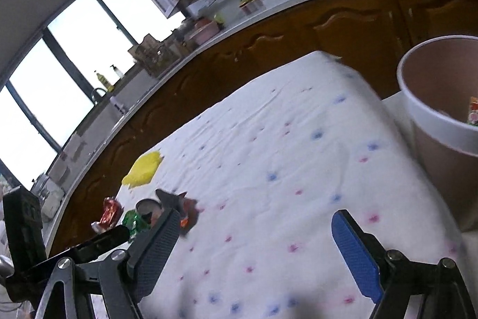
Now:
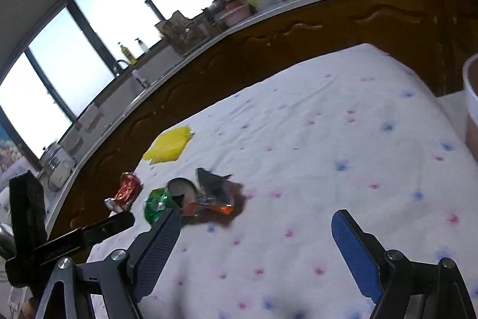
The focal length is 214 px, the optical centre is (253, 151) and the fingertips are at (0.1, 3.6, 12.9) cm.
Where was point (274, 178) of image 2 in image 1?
[221, 192]
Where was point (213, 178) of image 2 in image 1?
[171, 197]
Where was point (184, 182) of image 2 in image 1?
[151, 202]
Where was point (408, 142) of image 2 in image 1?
[335, 147]
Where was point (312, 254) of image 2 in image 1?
[245, 255]
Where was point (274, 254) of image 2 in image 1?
[217, 257]
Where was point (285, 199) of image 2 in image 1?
[227, 209]
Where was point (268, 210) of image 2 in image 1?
[214, 220]
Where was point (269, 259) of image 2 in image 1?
[214, 261]
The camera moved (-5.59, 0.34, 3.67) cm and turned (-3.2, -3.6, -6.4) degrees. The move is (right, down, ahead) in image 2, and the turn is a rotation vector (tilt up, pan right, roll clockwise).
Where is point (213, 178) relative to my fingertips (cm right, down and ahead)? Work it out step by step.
Same point in image 1: (171, 197)
Lens distortion: too large to triangulate
Depth ≈ 24.9 cm
Right of the camera ≈ -4.8 cm
Down from the camera ≈ 3.2 cm
Offset = (right, down, depth) - fingertips = (-4.8, 3.2, 24.9) - (0.1, 3.6, 12.9) = (-4.9, -0.4, 12.0) cm
Between the fingers? no
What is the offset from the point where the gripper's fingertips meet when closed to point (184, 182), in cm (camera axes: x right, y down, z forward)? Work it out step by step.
Same point in image 1: (151, 202)
Lens distortion: too large to triangulate
Depth ≈ 29.0 cm
Right of the camera ≈ -9.8 cm
Down from the camera ≈ 4.3 cm
Offset = (right, down, depth) - fingertips = (-9.8, 4.3, 29.0) - (0.1, 3.6, 12.9) = (-9.9, 0.7, 16.1) cm
Between the fingers? no
